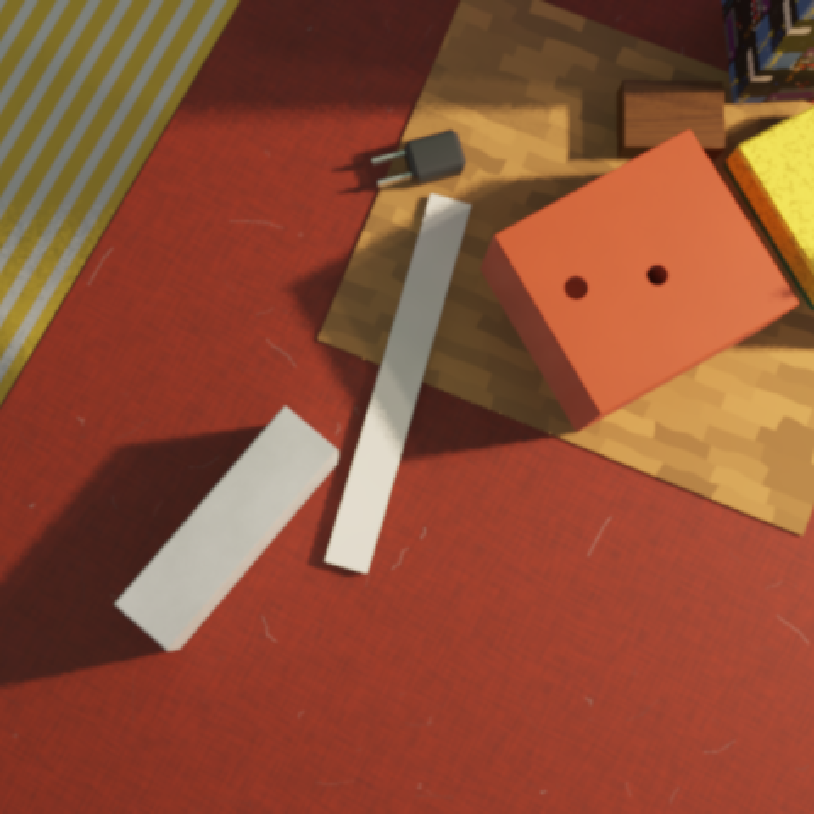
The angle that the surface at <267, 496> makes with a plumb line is 90 degrees.
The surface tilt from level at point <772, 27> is 90 degrees.
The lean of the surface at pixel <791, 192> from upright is 90 degrees.
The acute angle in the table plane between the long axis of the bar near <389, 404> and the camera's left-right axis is 74 degrees.
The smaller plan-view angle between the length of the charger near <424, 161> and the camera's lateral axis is 16 degrees.
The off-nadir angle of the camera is 9 degrees.
